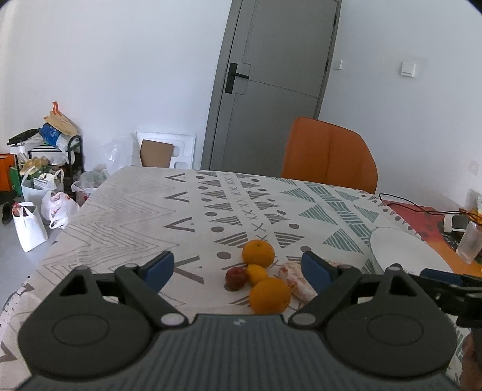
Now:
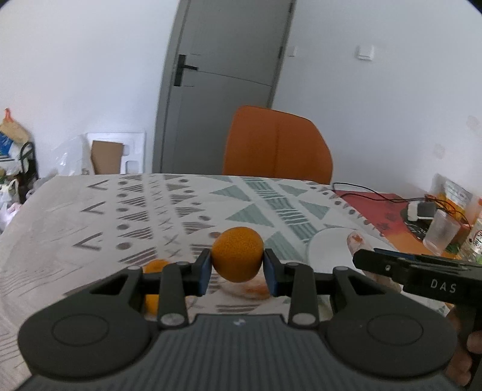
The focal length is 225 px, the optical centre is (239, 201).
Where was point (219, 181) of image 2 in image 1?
[286, 183]
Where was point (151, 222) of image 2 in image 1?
[236, 212]
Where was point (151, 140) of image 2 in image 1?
[201, 144]
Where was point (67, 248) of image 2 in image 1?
[159, 228]
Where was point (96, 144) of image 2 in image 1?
[146, 143]
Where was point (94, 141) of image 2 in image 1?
[144, 140]
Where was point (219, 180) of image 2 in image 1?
[285, 182]
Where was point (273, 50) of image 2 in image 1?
[319, 62]
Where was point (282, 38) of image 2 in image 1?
[327, 51]
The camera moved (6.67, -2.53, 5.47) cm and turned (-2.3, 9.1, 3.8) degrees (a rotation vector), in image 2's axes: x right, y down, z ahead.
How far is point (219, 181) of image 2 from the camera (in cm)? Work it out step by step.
In image 1: (286, 183)
Lens distortion: small
With the camera's turn undone = (286, 183) rotated by (2.3, -9.1, -3.8) degrees = (248, 172)
Parallax in x = 248 − 219 = 29 px
Pixels from centre = 248 − 239 = 9 px
Depth = (focal length × move right − pixels from centre × move ahead) ÷ parallax = (225 × 6.67 − 9 × 5.47) ÷ 29 = (1500.75 − 49.23) ÷ 29 = 1451.52 ÷ 29 = 50.1 cm
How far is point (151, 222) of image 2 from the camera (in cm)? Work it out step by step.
In image 1: (236, 212)
Lens distortion: too large to triangulate
Depth ≈ 31.3 cm
